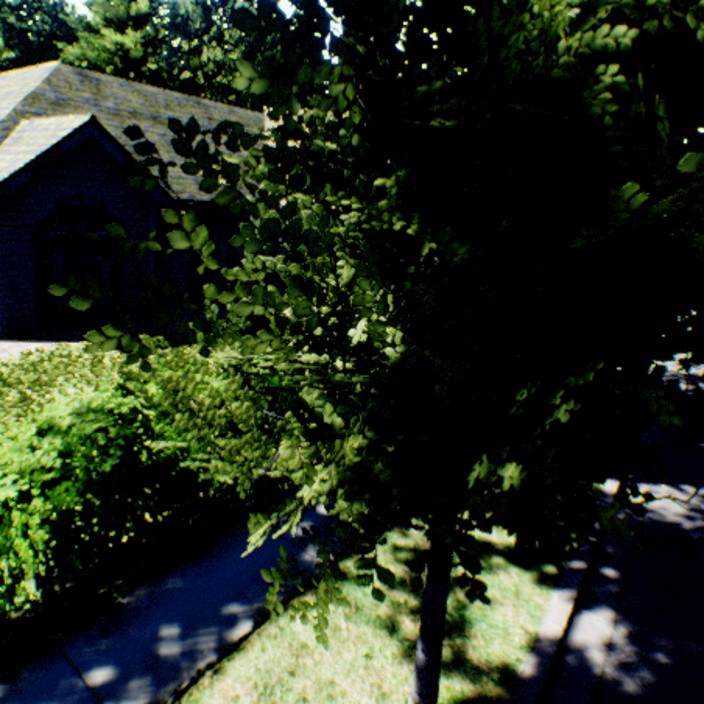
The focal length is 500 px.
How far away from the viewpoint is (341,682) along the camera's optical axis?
4278mm

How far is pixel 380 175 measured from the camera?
2.76 metres

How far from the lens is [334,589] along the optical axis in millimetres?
3039

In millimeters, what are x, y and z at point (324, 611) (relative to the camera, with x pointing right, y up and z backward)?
(-170, -1457, -3050)

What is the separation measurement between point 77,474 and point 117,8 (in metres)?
54.1

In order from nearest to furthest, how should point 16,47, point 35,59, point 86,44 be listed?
1. point 86,44
2. point 16,47
3. point 35,59

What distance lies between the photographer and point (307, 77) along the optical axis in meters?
2.02

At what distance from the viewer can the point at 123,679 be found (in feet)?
13.4

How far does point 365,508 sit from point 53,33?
7476 cm

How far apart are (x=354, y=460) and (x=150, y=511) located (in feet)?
9.76

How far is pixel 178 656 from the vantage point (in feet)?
14.2

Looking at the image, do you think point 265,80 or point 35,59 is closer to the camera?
point 265,80

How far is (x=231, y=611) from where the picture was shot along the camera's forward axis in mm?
4808

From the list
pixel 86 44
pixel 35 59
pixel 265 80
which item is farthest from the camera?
pixel 35 59

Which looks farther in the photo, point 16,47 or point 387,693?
point 16,47

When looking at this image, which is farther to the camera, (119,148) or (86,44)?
(86,44)

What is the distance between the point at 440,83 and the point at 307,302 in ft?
3.33

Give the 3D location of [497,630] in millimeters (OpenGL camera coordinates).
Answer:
(1301, -2478, -4938)

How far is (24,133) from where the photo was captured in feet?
39.8

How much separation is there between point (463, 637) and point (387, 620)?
68 cm

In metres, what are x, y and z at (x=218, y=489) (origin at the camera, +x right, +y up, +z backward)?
(-1.42, -1.41, -5.40)

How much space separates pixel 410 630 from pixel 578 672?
1.46 meters

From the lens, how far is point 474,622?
5.00 m
